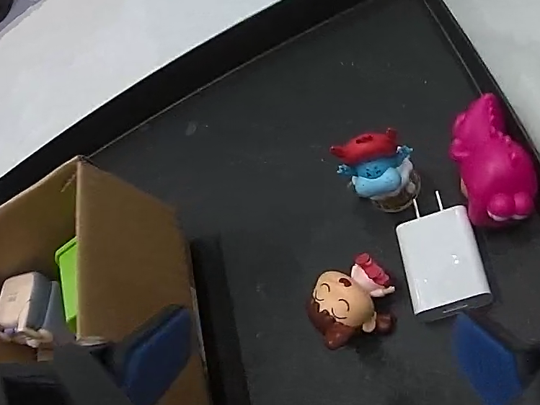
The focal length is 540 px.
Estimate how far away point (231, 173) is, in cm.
33.3
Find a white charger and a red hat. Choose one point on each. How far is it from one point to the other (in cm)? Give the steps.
White charger: at (445, 274), depth ≈ 23.5 cm
Red hat: at (365, 148), depth ≈ 24.2 cm
Offset in the image plane ≈ 6.7 cm
Depth offset = 24.2 − 23.5 = 0.7 cm
Total distance = √(offset in the image plane² + depth offset²) = √(6.7² + 0.7²) = 6.7 cm
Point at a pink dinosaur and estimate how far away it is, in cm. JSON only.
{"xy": [497, 170], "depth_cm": 22.9}
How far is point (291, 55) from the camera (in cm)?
35.6
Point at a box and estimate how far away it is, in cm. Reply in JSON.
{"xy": [133, 245], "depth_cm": 24.5}
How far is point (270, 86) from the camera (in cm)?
35.1
